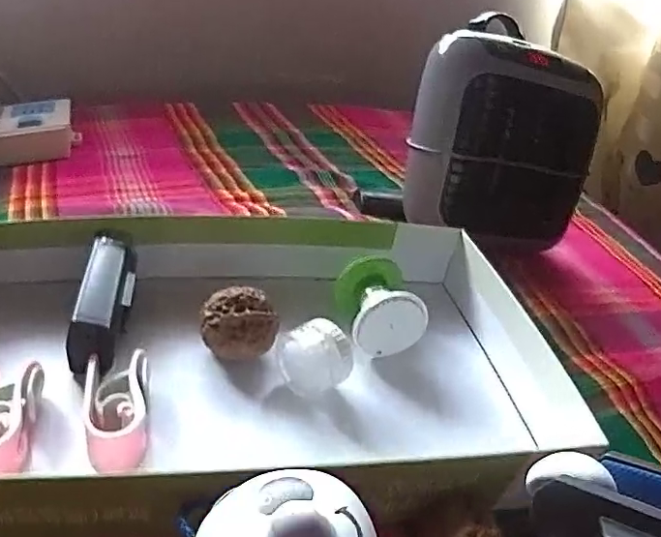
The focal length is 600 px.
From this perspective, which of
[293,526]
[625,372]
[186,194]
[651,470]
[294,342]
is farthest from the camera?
[186,194]

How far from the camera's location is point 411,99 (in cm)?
68.6

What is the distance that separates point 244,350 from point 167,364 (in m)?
0.032

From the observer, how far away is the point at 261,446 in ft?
0.670

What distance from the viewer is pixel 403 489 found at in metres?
0.174

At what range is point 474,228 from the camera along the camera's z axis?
35.3 centimetres

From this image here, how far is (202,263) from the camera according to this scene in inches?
11.00

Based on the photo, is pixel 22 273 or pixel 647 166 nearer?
pixel 22 273

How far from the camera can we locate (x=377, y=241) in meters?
0.296

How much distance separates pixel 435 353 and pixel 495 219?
0.392 ft

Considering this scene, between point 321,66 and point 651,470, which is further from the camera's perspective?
point 321,66

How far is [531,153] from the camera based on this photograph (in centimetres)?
33.5

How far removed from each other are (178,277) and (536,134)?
0.215 meters

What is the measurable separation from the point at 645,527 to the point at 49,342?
0.735 feet

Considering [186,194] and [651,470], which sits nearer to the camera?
[651,470]

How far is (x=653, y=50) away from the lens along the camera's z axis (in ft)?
2.226

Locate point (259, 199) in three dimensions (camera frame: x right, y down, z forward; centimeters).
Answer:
(-4.3, -4.4, 37.4)

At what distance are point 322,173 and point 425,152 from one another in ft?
0.359

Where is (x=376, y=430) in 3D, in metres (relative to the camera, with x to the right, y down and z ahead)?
(0.018, 0.061, 0.222)

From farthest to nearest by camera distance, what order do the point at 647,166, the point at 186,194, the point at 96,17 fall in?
the point at 647,166, the point at 96,17, the point at 186,194

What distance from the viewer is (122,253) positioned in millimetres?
245

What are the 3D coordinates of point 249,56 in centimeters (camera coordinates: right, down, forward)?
(-7.8, -22.2, 58.6)

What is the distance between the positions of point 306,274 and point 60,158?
22.1 cm
